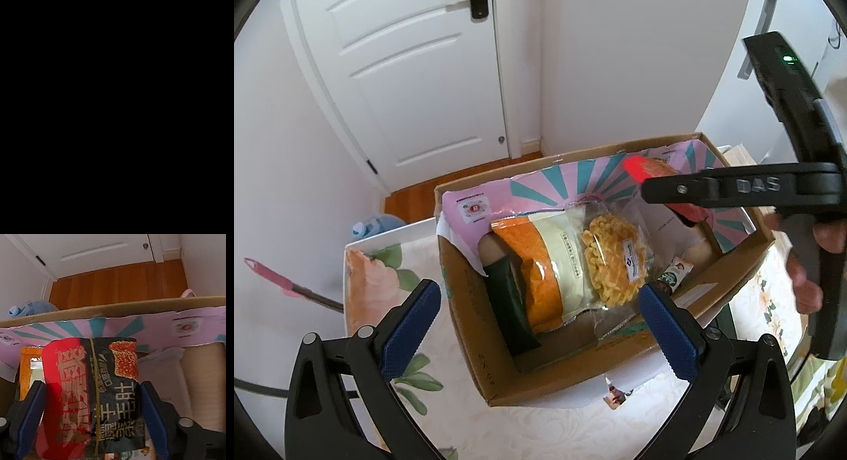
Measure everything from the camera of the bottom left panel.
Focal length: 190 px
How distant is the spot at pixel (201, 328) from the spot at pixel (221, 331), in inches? 1.1 inches.
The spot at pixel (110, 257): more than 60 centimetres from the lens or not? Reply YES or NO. YES.
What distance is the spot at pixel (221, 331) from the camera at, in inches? 6.7 inches.
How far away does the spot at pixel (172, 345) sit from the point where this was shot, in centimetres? 20.2 centimetres.
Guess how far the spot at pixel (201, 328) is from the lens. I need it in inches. 6.5 inches.
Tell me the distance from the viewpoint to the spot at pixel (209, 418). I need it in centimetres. 18.4 centimetres.
